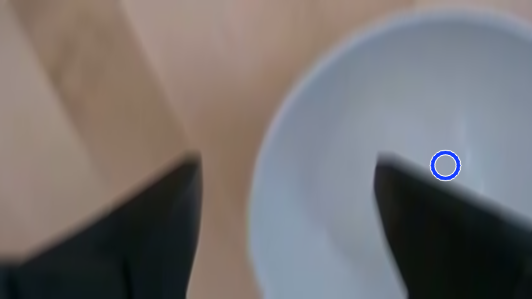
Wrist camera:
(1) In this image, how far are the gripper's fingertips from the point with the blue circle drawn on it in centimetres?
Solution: 16.5 cm
